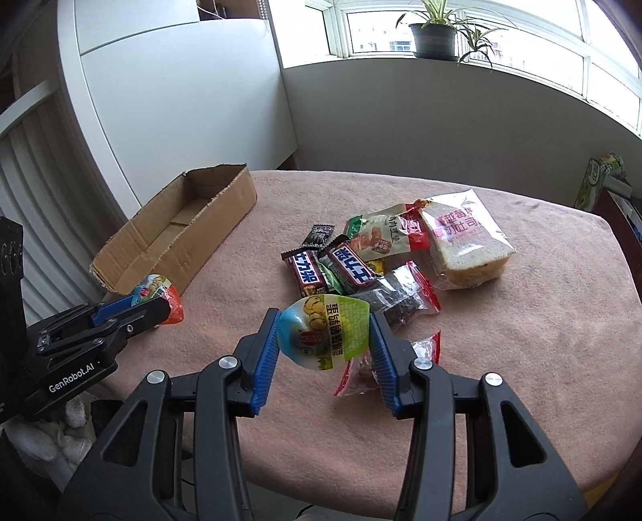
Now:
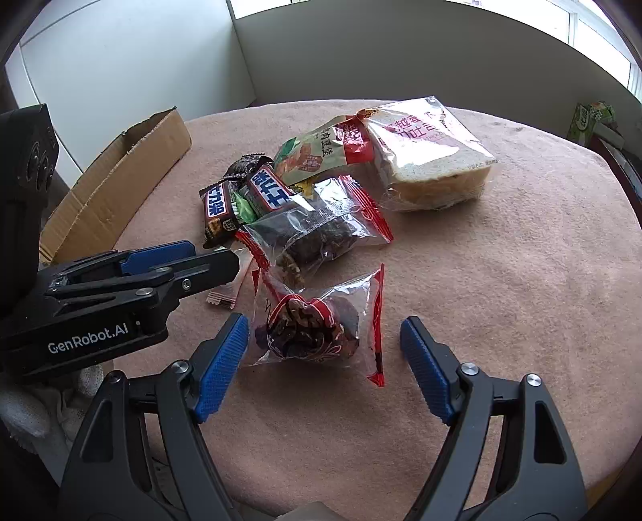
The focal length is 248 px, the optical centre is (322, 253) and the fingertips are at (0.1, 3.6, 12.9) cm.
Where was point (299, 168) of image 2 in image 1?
[372, 249]
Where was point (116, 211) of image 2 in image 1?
[193, 256]
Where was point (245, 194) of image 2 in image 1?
[329, 266]
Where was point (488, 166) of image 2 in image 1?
[508, 256]
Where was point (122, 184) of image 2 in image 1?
[201, 232]
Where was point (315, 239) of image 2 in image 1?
[396, 310]
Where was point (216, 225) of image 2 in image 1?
[311, 291]
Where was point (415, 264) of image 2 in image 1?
[454, 327]
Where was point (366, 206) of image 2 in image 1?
[425, 286]
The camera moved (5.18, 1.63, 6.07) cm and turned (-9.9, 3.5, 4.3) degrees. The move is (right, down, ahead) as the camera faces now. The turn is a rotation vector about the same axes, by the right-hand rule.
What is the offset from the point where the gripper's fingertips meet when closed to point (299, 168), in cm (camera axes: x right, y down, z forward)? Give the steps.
In image 1: (372, 249)
Lens distortion: small
Corrected for the turn = (372, 249) rotated by (9.9, -3.5, -4.3) degrees = (355, 203)
Shift in x = 355 - 299 = 56 px
Pixels from centre = 355 - 322 = 33 px
Depth = (focal length * move right - pixels from centre * move ahead) / shift = (248 * 5.18 - 33 * 6.07) / 56 = (1284.64 - 200.31) / 56 = 1084.33 / 56 = 19.4 cm
Right of the camera: about -1.9 cm
Down from the camera: about -6.9 cm
Offset = (right, down, depth) - fingertips = (-1.9, -6.9, 19.4) - (0.1, 3.6, 12.9) = (-2.0, -10.5, 6.5) cm
Is that point where the fingertips would close? no
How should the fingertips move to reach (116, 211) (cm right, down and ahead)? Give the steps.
In image 1: (193, 256)
Lens distortion: too large to triangulate
Estimated depth: about 19.9 cm
Right of the camera: about -22.5 cm
Down from the camera: about -4.6 cm
Offset = (right, down, depth) - fingertips = (-22.5, -4.6, 19.9) - (0.1, 3.6, 12.9) = (-22.6, -8.2, 7.0) cm
Is that point where the fingertips would close? no
